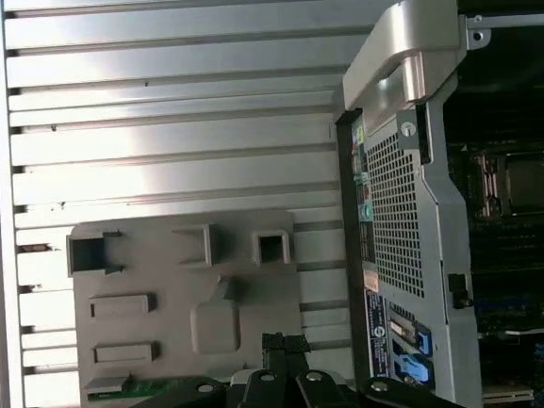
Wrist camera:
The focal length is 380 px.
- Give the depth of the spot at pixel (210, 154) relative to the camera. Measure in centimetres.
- 37.6 centimetres.
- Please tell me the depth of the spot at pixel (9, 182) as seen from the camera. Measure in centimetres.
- 36.1 centimetres.
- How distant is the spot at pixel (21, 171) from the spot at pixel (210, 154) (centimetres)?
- 19.4 centimetres.
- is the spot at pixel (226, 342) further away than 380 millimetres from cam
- No.
